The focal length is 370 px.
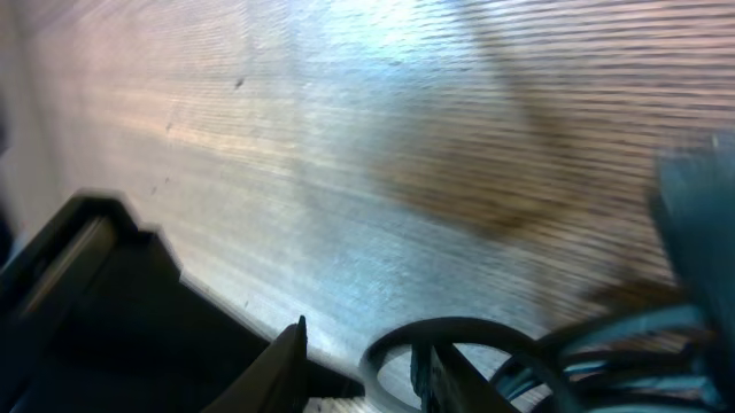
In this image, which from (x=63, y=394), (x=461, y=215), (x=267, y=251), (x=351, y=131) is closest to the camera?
(x=63, y=394)

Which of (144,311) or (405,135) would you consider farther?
(405,135)

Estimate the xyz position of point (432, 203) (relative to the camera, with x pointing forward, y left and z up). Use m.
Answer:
(0.154, -0.028, 0.001)

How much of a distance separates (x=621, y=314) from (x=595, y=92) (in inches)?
2.75

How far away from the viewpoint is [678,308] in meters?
0.107

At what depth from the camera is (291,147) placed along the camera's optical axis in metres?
0.205

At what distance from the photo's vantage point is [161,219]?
0.355m

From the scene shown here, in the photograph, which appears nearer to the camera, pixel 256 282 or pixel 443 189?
pixel 443 189

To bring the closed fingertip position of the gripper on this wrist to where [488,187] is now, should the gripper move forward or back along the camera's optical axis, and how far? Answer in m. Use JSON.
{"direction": "forward", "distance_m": 0.042}

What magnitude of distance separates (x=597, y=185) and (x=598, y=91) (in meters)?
0.028

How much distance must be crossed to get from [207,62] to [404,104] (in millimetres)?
159

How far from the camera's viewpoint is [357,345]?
0.674ft

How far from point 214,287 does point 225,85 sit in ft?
0.550

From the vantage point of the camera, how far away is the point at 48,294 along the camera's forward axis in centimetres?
10.1

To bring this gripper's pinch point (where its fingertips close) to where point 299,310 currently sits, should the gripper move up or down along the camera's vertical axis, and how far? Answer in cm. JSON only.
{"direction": "down", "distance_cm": 3.2}

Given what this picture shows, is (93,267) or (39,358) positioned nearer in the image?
(39,358)

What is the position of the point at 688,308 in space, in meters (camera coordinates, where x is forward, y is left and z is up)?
(0.105, -0.092, -0.029)

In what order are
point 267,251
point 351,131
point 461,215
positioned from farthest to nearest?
point 267,251 → point 351,131 → point 461,215

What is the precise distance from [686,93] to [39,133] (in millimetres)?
807

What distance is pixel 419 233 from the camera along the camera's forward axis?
0.161m

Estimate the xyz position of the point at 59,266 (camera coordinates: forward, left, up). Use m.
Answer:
(0.107, 0.089, -0.018)

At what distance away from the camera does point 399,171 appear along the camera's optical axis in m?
0.161

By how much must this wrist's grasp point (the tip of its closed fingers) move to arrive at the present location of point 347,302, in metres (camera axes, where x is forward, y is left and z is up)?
(0.108, 0.009, -0.018)

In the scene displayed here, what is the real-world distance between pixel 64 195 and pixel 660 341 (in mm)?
784

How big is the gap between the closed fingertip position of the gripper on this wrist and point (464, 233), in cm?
7.0

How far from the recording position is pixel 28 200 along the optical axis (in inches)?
24.19

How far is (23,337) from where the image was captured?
0.091m
